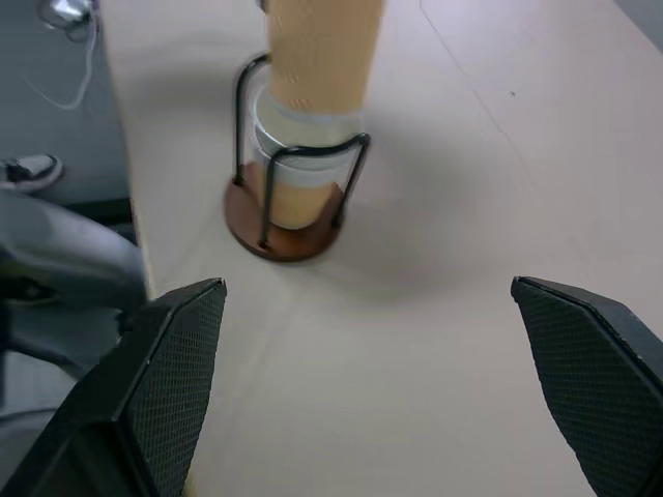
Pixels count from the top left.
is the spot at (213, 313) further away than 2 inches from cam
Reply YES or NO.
YES
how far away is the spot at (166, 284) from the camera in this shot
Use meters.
0.310 meters
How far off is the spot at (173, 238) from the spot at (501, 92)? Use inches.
16.9 inches
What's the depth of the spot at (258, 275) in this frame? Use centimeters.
32.9 centimeters
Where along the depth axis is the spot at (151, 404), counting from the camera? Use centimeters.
6.3 centimeters
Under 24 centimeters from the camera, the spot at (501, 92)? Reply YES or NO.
NO
